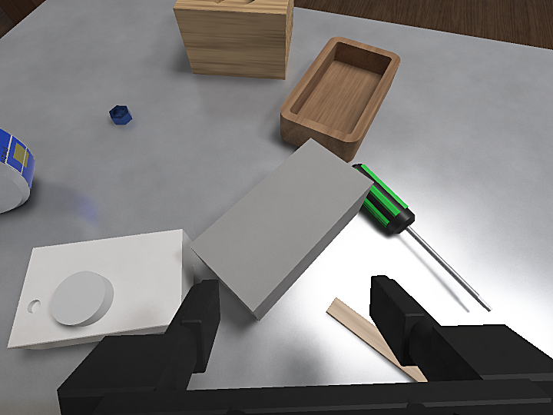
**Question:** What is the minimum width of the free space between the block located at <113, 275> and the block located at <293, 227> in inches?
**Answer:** 0.4

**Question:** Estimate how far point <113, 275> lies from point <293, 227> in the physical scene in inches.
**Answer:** 4.5

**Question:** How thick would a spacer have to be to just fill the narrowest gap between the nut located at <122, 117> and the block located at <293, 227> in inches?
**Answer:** 6.3

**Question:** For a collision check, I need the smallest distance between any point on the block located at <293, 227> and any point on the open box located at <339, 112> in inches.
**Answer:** 0.9

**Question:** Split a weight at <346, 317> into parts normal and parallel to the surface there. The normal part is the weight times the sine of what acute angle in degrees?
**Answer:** 90

